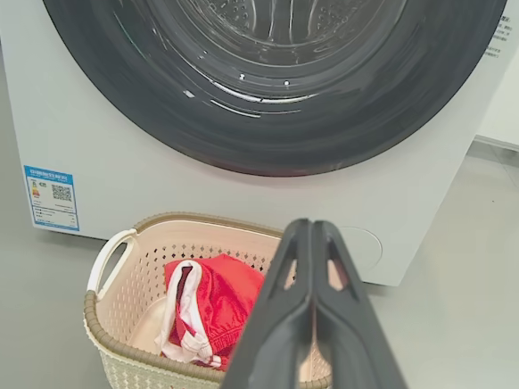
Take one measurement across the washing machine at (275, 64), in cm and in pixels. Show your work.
True span ≈ 56.2 cm
Endpoints: (4, 64), (502, 64)
Apparent span = 502 − 4 = 498 px
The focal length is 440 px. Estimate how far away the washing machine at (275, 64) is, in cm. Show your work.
Distance = focal length × true span ÷ apparent span = 440 × 56.2 ÷ 498 = 49.7 cm
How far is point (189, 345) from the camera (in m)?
0.432
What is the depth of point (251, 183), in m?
0.576
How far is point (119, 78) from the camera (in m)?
0.485
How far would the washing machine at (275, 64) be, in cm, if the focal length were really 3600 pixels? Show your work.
Distance = focal length × true span ÷ apparent span = 3600 × 56.2 ÷ 498 = 406.3 cm
